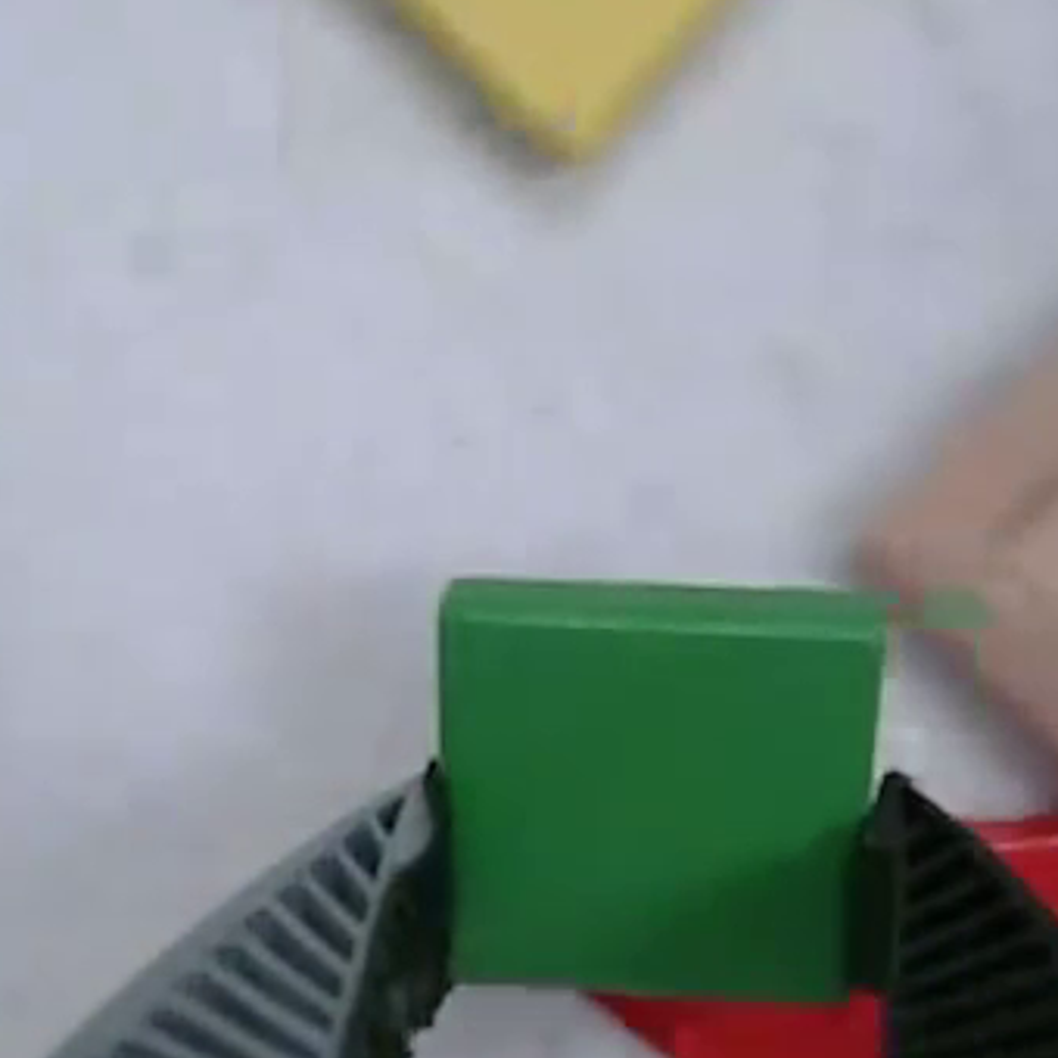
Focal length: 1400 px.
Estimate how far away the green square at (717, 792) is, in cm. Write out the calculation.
Real span ≈ 3.5 cm
Endpoints: (449, 783), (866, 798)
Span in the image = sqrt((866 - 449)^2 + (798 - 783)^2) = 417 px
Distance = focal length * real span / span in the image = 1400 * 3.5 / 417 = 11.8 cm
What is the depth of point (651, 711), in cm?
11.4
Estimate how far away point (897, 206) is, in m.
0.146
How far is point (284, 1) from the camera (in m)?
0.152
